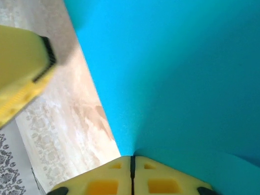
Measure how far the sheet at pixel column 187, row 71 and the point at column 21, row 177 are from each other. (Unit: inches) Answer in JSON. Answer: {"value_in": 26.9}
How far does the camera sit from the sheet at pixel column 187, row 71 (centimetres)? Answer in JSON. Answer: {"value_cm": 5.8}
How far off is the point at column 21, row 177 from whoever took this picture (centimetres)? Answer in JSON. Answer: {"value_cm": 59.1}
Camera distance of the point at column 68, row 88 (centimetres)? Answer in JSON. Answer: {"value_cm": 14.0}
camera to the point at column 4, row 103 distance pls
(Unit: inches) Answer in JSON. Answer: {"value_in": 3.1}
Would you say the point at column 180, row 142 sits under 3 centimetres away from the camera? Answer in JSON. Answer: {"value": false}
